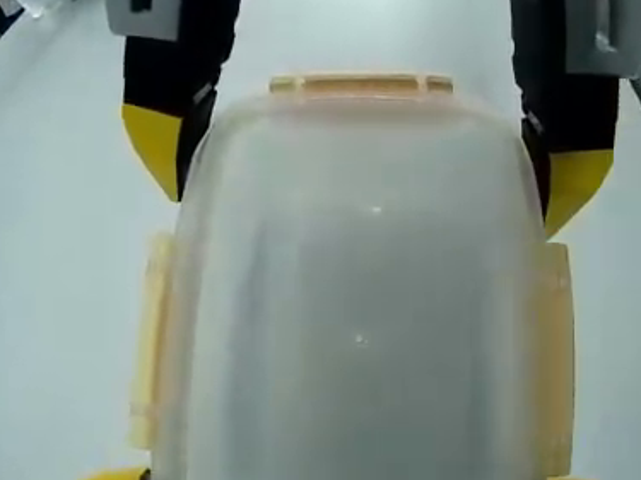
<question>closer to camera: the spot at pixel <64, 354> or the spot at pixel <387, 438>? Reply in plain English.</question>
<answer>Of the spot at pixel <64, 354> and the spot at pixel <387, 438>, the camera is closer to the spot at pixel <387, 438>.</answer>
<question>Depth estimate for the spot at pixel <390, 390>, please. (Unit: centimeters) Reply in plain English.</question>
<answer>The spot at pixel <390, 390> has a depth from the camera of 8.4 centimetres.</answer>
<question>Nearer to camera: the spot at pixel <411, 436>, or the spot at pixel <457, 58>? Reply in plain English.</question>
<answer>Between the spot at pixel <411, 436> and the spot at pixel <457, 58>, the one more in the foreground is the spot at pixel <411, 436>.</answer>
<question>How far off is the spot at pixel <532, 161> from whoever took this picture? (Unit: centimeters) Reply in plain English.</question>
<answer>The picture puts the spot at pixel <532, 161> at a depth of 9.2 centimetres.</answer>
